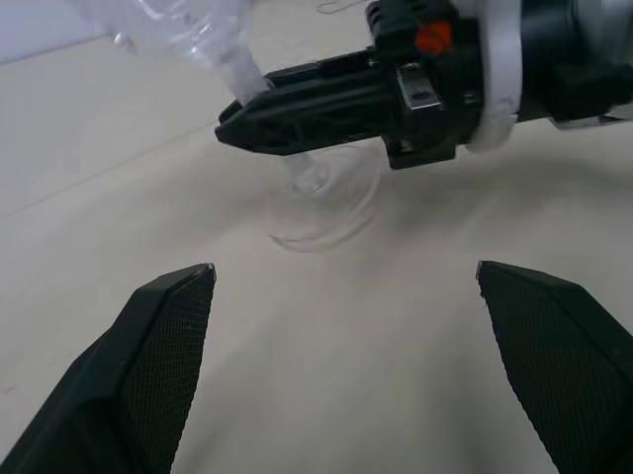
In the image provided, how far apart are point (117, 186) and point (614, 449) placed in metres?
0.27

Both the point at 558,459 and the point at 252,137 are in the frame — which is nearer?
the point at 558,459

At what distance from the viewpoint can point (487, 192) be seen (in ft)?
0.69

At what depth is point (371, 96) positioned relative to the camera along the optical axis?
5.64 inches

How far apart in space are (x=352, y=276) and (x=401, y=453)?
0.260 ft

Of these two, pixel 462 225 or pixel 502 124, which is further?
pixel 462 225

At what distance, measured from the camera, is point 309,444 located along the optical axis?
119mm

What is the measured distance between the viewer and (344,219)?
209 mm

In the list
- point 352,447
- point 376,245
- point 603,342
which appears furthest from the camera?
point 376,245

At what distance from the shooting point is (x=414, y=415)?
0.12m

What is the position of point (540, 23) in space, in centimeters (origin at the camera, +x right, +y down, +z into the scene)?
(7.4, -7.2, 12.9)

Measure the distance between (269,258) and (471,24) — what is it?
128mm

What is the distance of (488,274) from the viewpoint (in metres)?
0.10

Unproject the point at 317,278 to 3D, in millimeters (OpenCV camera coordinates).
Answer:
(1, 19, 181)

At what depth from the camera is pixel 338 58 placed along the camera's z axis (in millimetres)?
153

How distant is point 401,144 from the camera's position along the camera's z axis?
156mm

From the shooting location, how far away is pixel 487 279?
0.10 metres

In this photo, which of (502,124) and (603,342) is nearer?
(603,342)

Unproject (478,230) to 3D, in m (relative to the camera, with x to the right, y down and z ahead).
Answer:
(0.078, -0.004, 0.189)

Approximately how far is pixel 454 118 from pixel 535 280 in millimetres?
80

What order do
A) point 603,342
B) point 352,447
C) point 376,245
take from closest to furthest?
point 603,342 → point 352,447 → point 376,245

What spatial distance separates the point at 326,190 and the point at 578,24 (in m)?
0.14

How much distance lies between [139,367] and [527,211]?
0.19m
